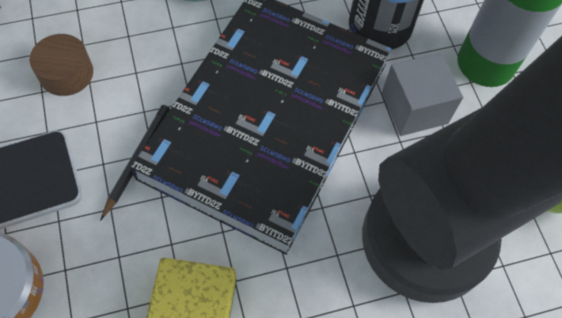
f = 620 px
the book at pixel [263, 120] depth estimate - 56.4 centimetres
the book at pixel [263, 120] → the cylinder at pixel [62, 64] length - 19.7 centimetres
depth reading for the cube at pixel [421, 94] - 55.5 centimetres
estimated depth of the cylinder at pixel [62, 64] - 58.2 centimetres
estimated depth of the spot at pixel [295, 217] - 52.4 centimetres
